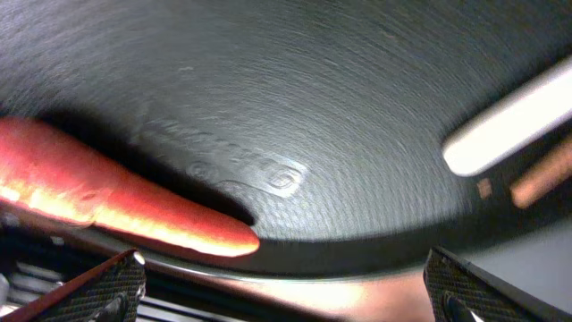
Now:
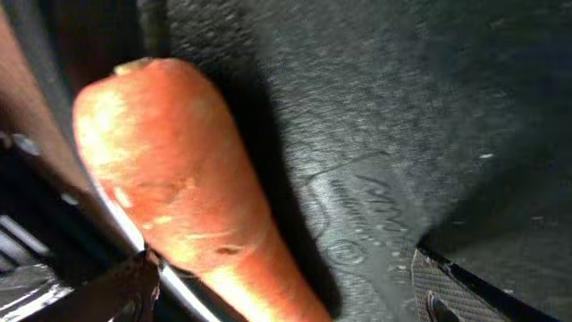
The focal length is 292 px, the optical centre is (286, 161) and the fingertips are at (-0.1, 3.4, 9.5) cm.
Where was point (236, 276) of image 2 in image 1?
[112, 210]
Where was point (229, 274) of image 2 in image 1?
[106, 210]
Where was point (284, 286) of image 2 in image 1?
[160, 206]
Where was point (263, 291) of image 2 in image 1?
[142, 214]
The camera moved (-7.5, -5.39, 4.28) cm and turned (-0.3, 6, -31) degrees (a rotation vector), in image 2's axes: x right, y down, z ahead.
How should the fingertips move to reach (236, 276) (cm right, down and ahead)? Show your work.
In image 1: (112, 210)
Lens distortion: small
Without the rotation = (112, 210) rotated by (0.3, -6, 31) degrees = (69, 100)
Disparity in y = 100 - 276 = -176 px
Pixels from centre = 100 - 161 = -61 px
Depth = (focal length * move down - pixels from centre * move ahead) / disparity = (292 * (-5.39) - (-61) * 4.28) / (-176) = (-1573.88 - (-261.08)) / (-176) = -1312.8 / (-176) = 7.5 cm
Right of the camera = (x - centre x) * depth / focal length = (236 - 286) * 7.5 / 292 = -1.3 cm
Down from the camera = (y - centre y) * depth / focal length = (276 - 161) * 7.5 / 292 = 3.0 cm
From the fingertips = (right, down, depth) - fingertips = (-1.3, 3.0, 7.5) - (-0.1, 3.4, 9.5) = (-1.2, -0.4, -2.0) cm
Between the fingers? maybe
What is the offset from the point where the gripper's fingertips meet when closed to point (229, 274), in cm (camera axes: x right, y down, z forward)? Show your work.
In image 1: (106, 210)
Lens distortion: small
Without the rotation = (106, 210) rotated by (0.3, -6, 31) degrees = (63, 96)
Disparity in y = 96 - 274 = -178 px
Pixels from centre = 96 - 161 = -65 px
Depth = (focal length * move down - pixels from centre * move ahead) / disparity = (292 * (-5.39) - (-65) * 4.28) / (-178) = (-1573.88 - (-278.2)) / (-178) = -1295.68 / (-178) = 7.3 cm
Right of the camera = (x - centre x) * depth / focal length = (229 - 286) * 7.3 / 292 = -1.4 cm
Down from the camera = (y - centre y) * depth / focal length = (274 - 161) * 7.3 / 292 = 2.8 cm
From the fingertips = (right, down, depth) - fingertips = (-1.4, 2.8, 7.3) - (-0.1, 3.4, 9.5) = (-1.3, -0.6, -2.2) cm
Between the fingers? maybe
